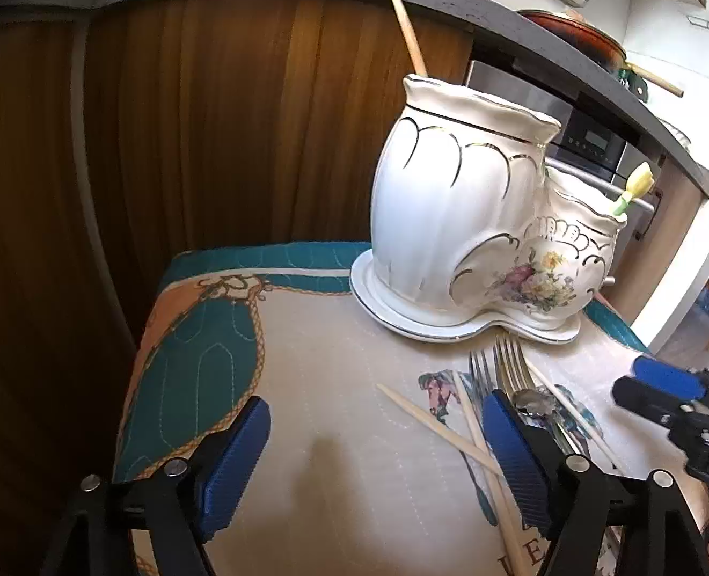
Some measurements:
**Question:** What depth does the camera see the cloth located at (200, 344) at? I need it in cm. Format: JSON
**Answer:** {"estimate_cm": 17.2}

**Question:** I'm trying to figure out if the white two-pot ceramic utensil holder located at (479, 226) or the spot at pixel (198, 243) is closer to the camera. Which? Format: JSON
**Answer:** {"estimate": "white two-pot ceramic utensil holder located at (479, 226)"}

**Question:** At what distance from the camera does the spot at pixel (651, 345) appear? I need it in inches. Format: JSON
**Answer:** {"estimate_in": 33.8}

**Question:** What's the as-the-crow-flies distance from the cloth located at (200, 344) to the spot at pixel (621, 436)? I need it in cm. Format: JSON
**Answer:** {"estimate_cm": 28.0}

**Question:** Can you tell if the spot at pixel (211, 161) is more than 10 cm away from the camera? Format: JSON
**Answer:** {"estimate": true}

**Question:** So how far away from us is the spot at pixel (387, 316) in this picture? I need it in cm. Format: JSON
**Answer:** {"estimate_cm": 19.0}

